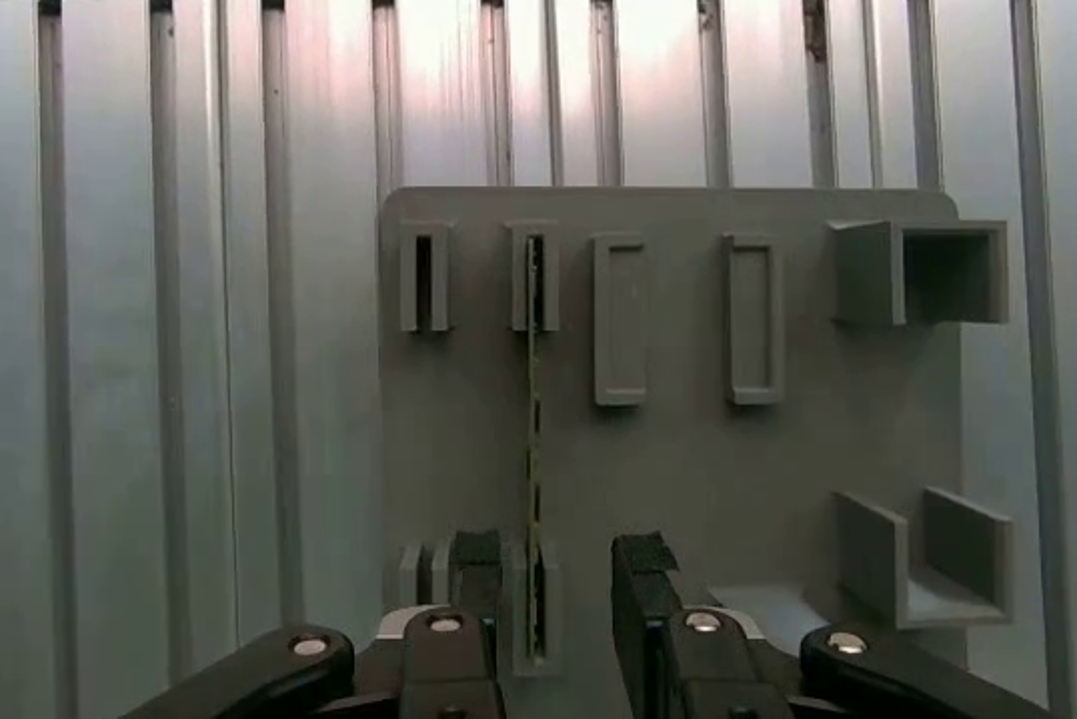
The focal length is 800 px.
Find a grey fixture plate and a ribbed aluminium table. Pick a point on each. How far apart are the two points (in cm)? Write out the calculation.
Grey fixture plate: pixel (711, 471), depth ≈ 27.8 cm
Ribbed aluminium table: pixel (111, 373), depth ≈ 27.9 cm
Difference in the image plane ≈ 21.4 cm
Depth difference = 27.9 − 27.8 = 0.1 cm
Distance = √(difference in the image plane² + depth difference²) = √(21.4² + 0.1²) = 21.4 cm
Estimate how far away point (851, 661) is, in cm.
10.2
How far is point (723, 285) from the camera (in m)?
0.277
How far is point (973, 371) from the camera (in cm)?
28.9
